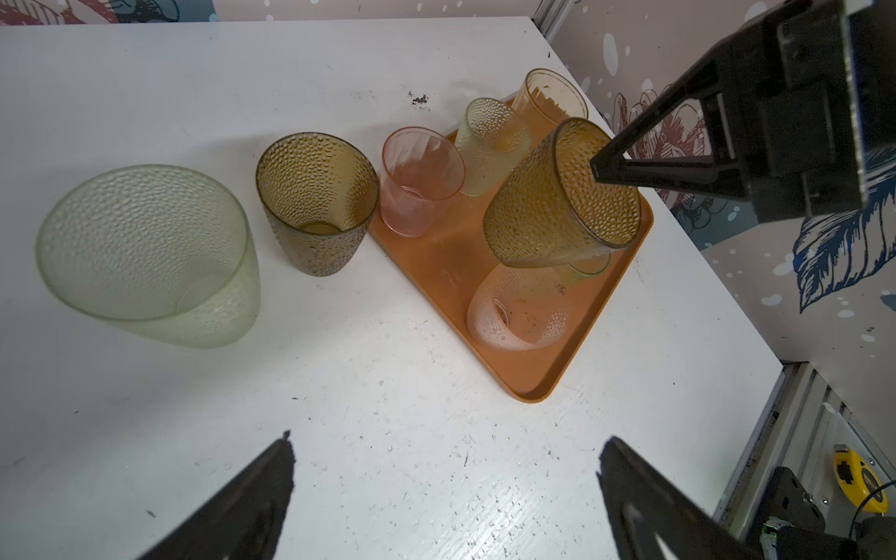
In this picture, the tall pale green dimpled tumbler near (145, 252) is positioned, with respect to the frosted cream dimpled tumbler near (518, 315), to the left.
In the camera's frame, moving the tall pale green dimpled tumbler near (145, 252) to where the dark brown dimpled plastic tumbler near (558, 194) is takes 24.1 cm to the right, 2.4 cm up and 4.0 cm back.
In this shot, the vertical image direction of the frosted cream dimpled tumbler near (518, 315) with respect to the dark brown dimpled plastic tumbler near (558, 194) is down.
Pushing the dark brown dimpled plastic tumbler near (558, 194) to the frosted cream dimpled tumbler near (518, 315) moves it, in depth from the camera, farther
